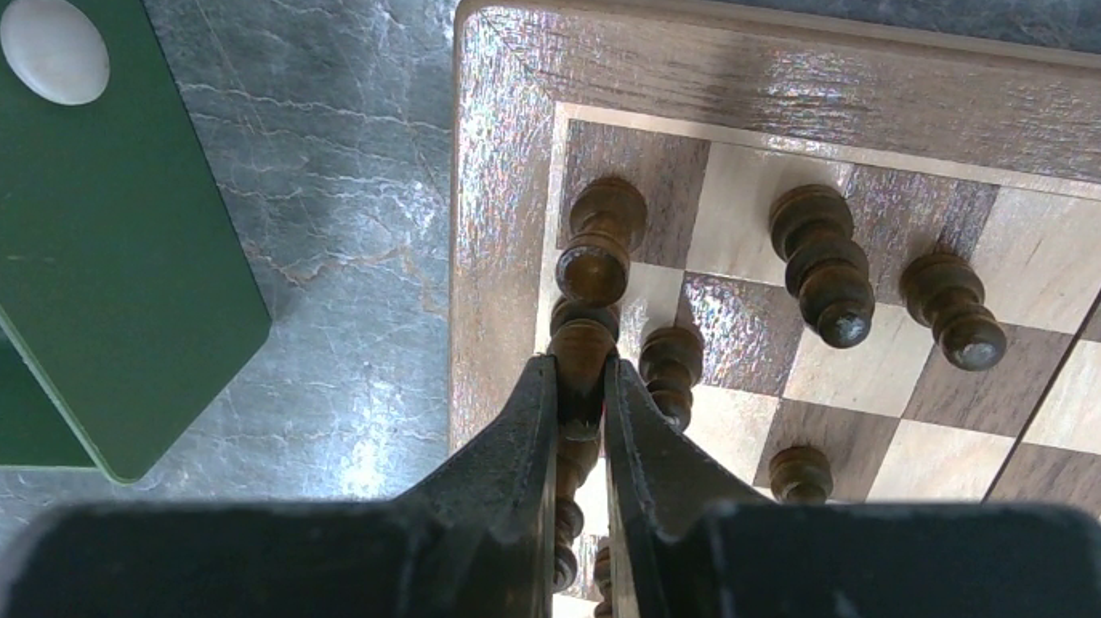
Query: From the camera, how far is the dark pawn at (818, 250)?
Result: 124 mm
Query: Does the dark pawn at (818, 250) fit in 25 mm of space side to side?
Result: yes
